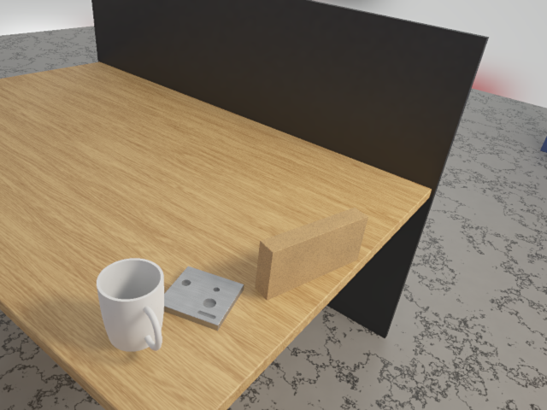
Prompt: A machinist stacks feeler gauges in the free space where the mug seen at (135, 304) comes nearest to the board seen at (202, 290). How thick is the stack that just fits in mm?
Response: 15

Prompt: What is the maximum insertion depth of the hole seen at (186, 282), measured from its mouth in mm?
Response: 8

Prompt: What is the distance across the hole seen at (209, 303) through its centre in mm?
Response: 24

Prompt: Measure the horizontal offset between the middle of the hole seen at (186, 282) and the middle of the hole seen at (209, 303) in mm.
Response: 69

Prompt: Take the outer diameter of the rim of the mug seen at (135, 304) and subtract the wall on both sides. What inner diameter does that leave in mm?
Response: 89

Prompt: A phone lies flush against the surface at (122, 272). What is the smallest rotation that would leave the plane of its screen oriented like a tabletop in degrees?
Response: 90

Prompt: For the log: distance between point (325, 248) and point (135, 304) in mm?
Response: 377

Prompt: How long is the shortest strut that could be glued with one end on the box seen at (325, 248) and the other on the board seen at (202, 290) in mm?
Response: 22

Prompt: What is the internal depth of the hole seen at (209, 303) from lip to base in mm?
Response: 8

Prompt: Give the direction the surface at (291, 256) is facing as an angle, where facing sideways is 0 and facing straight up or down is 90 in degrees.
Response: 0

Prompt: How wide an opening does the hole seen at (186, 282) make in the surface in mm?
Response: 17

